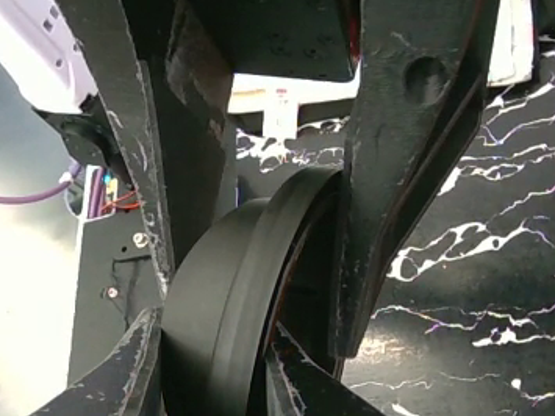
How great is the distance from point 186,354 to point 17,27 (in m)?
0.33

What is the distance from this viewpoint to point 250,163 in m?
0.55

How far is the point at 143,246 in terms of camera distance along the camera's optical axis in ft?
1.79

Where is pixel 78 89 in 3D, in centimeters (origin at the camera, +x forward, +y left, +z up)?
(42.9, 14.1, 8.4)

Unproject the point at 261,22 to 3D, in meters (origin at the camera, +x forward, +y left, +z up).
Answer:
(0.165, 0.004, 0.049)

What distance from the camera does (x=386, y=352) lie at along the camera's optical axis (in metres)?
0.43

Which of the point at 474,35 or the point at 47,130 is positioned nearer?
the point at 474,35

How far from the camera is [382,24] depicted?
4.55 inches

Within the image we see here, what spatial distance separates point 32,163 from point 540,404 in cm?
54.6

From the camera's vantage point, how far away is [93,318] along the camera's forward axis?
1.755 feet

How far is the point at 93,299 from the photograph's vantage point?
0.54 meters

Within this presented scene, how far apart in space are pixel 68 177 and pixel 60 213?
0.04m

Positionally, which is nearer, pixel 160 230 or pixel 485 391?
pixel 160 230

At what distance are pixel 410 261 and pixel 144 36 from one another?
13.86 inches

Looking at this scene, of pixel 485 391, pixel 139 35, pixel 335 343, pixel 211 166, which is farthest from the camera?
pixel 485 391

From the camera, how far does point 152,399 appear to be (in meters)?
0.10

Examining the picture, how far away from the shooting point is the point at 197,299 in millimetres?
119

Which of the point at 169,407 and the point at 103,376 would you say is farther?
the point at 169,407

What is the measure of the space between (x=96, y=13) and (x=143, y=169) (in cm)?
4.0

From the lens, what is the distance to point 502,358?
1.335ft

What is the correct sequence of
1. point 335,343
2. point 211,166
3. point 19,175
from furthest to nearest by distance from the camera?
point 19,175
point 211,166
point 335,343

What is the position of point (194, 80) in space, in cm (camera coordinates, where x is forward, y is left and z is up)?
(16.6, 2.2, 3.4)

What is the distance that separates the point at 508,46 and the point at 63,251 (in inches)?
16.89
